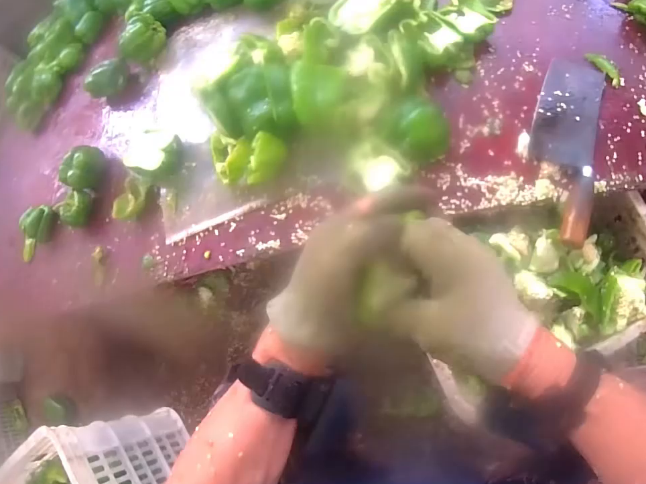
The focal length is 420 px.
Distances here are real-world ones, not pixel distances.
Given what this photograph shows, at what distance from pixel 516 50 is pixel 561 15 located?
11.5 centimetres

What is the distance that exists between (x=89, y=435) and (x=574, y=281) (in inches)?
26.82

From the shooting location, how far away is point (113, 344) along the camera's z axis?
0.97 m

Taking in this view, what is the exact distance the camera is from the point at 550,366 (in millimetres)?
224

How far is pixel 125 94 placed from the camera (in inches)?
27.00

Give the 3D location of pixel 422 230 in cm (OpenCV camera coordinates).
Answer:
(6.4, -0.8, 26.2)

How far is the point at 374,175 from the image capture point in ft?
1.56

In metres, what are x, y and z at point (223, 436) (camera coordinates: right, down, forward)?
(-0.075, 0.138, 0.269)

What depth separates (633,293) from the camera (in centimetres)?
39.4

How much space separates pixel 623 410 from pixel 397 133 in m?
0.36

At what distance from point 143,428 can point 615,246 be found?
2.530 ft

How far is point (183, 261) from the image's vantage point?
0.57 meters

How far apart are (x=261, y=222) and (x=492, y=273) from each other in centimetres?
35.8

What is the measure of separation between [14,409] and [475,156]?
4.603 feet

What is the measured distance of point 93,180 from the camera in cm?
64.4

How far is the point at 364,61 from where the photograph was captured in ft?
1.66

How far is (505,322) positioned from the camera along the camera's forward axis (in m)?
0.23

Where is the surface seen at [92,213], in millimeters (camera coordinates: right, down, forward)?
(-417, -66, 667)
